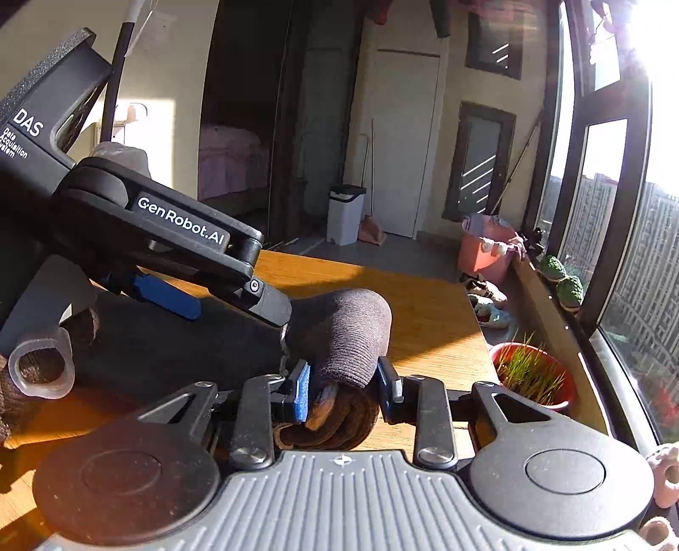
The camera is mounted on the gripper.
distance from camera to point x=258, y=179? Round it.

About 221cm.

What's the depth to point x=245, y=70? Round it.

Close to 148cm.

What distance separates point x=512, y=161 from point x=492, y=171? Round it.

Roughly 19cm.

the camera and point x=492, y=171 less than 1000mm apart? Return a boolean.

false

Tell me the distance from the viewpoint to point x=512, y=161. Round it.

Its depth is about 202cm.

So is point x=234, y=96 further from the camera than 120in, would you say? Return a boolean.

false

